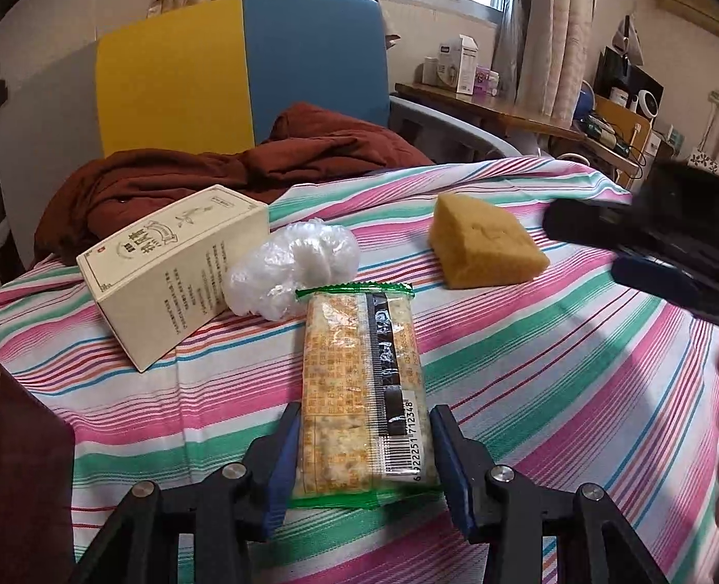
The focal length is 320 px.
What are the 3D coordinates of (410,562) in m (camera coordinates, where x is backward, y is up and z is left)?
(-0.077, -0.090, -0.017)

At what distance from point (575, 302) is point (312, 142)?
0.813 feet

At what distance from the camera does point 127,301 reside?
10.5 centimetres

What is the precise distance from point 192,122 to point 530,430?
80.6 centimetres

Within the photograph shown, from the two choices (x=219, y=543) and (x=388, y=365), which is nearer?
(x=219, y=543)

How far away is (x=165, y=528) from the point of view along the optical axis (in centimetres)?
5.3

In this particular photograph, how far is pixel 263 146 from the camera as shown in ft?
0.847

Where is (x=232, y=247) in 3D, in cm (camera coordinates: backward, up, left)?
(-14.5, 2.3, 6.1)

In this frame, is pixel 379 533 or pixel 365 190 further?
pixel 365 190

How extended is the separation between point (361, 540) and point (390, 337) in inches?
3.21

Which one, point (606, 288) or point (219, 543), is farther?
point (606, 288)

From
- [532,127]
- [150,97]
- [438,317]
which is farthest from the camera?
[532,127]

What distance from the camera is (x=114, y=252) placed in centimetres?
11.6

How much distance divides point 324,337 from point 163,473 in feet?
0.295

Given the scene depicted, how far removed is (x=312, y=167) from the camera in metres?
0.253

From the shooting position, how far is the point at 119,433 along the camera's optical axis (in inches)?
3.94

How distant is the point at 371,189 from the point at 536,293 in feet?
0.505

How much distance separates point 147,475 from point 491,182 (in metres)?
0.380

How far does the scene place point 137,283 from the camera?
107 mm

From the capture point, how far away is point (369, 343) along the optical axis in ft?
0.424

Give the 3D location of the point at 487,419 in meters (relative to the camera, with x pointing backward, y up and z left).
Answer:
(-0.122, -0.055, -0.056)

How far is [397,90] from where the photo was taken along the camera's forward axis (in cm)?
99.9

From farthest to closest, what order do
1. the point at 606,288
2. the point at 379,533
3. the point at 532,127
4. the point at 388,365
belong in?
1. the point at 532,127
2. the point at 606,288
3. the point at 388,365
4. the point at 379,533
